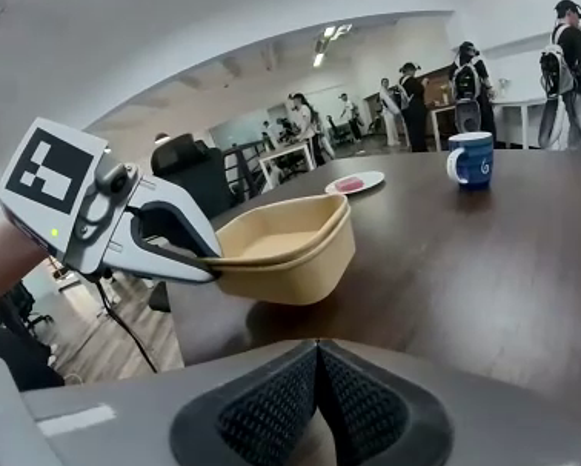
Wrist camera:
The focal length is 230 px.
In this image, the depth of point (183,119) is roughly 432 centimeters.
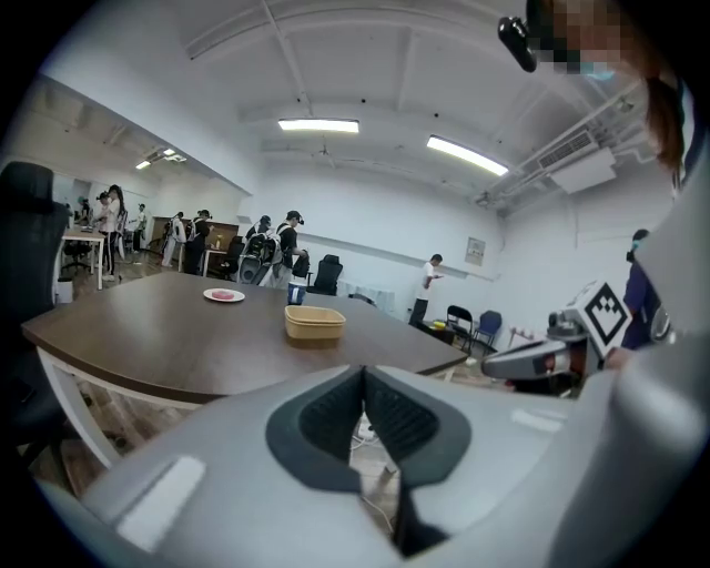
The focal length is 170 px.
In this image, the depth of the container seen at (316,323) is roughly 45 centimeters.
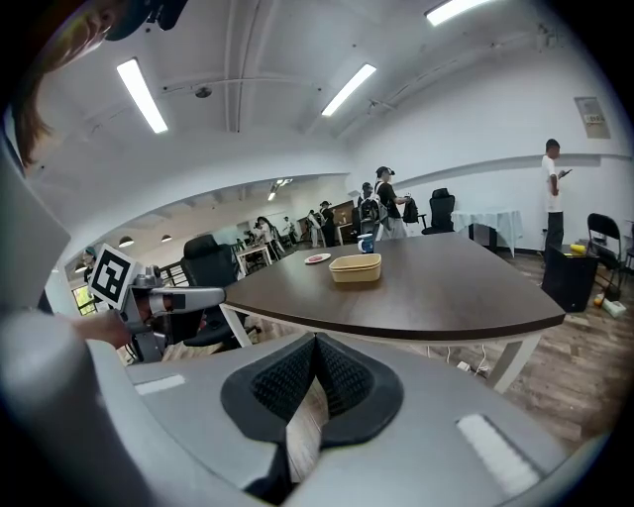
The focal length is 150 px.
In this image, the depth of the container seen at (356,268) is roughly 46 centimeters.
